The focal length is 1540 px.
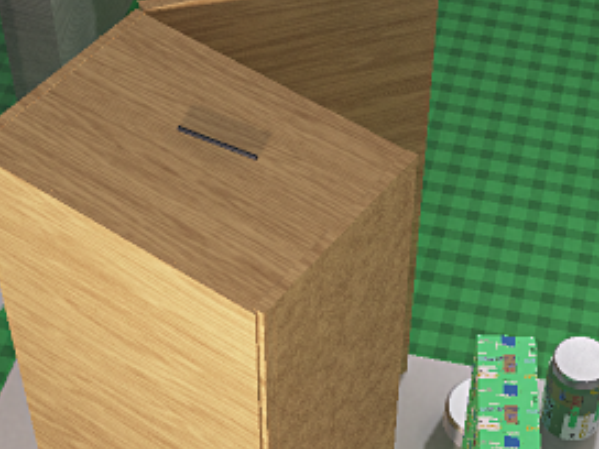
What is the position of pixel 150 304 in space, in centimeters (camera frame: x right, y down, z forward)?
(-10.7, 5.9, 113.4)

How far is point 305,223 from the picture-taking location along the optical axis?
1.105 metres

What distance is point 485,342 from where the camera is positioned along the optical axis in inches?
59.61

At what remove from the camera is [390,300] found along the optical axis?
4.096ft

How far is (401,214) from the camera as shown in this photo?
3.871 feet

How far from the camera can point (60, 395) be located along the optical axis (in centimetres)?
133.9

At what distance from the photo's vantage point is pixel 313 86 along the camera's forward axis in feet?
4.533

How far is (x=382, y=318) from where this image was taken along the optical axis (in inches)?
49.23

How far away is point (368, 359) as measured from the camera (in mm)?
1270

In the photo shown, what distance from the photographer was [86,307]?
120.0cm
